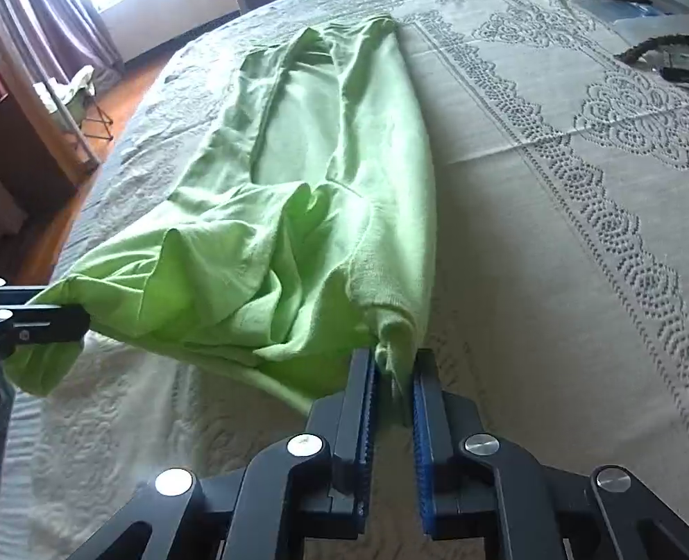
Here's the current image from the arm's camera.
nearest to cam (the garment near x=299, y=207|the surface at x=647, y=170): garment near x=299, y=207
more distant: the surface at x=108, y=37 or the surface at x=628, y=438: surface at x=108, y=37
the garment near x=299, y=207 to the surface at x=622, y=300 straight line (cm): 17.6
